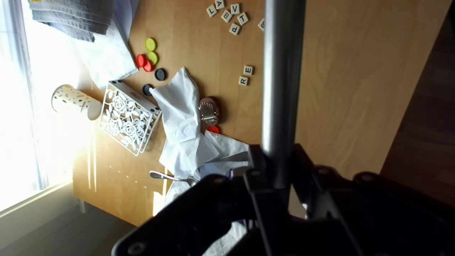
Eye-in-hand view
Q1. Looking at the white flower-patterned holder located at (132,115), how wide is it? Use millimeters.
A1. About 159 millimeters

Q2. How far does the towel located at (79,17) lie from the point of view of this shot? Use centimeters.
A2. About 57.6 centimeters

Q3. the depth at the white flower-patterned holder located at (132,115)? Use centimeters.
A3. About 69.1 centimeters

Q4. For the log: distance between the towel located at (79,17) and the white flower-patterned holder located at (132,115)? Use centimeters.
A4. About 24.9 centimeters

